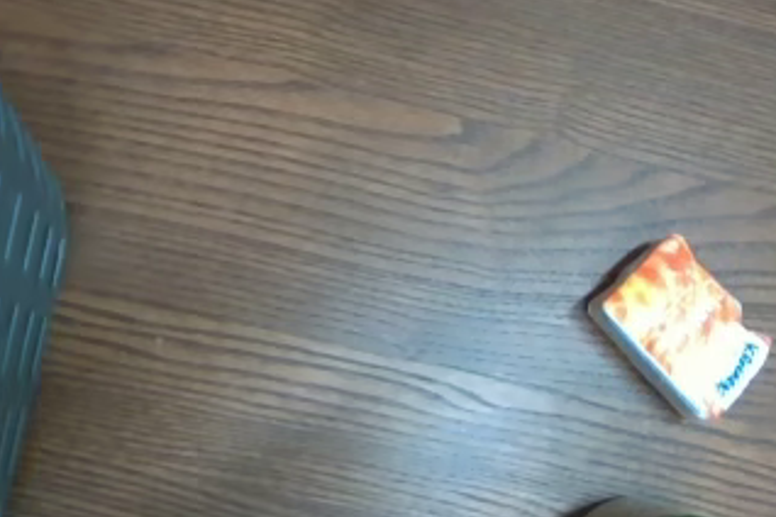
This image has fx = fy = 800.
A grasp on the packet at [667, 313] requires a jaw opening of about 7.6 cm.
